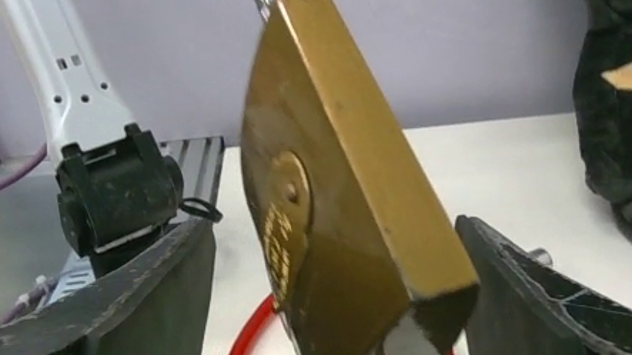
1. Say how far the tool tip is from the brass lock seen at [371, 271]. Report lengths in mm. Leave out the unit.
76
